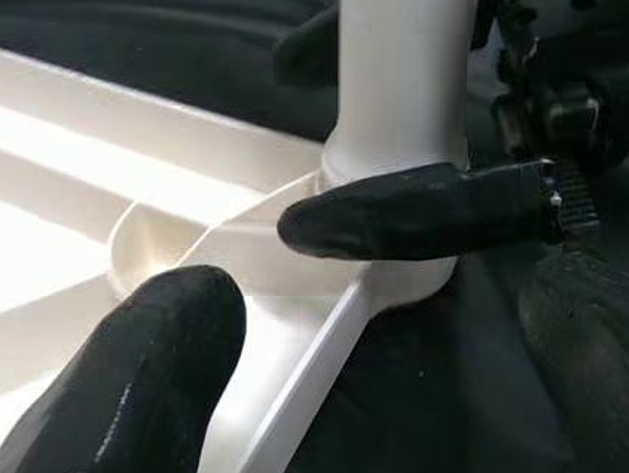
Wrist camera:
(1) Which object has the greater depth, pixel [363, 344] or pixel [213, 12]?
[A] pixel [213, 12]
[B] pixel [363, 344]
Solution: [A]
